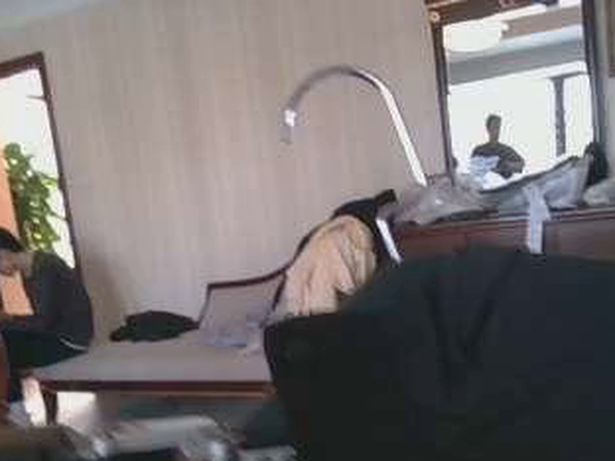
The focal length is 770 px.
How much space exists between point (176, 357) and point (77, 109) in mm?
1803

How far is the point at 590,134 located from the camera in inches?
136.15

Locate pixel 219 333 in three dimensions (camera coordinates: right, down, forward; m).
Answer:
(-0.446, 0.531, 3.900)

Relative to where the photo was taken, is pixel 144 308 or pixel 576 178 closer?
pixel 576 178

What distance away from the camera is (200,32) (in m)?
4.311

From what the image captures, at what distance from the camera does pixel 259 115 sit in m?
4.205

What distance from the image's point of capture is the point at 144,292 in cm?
467.5

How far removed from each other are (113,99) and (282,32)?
3.808 feet

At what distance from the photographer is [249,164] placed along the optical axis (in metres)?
4.260

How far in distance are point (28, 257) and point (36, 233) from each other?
1.234 metres

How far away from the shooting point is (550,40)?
11.456 ft

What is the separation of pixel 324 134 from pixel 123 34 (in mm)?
1375

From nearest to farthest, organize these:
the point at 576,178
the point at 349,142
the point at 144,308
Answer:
the point at 576,178
the point at 349,142
the point at 144,308

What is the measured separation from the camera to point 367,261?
323.8 centimetres

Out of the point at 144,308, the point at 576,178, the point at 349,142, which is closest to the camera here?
the point at 576,178

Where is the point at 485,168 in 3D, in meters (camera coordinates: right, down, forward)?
(0.818, -0.277, 3.609)

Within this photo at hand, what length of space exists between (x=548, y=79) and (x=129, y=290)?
2680mm

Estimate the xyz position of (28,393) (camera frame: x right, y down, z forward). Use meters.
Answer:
(-1.546, 0.902, 4.183)

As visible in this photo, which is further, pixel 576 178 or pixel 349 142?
pixel 349 142

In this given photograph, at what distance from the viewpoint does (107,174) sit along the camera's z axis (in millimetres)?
4697

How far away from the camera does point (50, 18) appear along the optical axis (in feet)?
15.559

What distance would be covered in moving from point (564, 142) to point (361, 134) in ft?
3.247
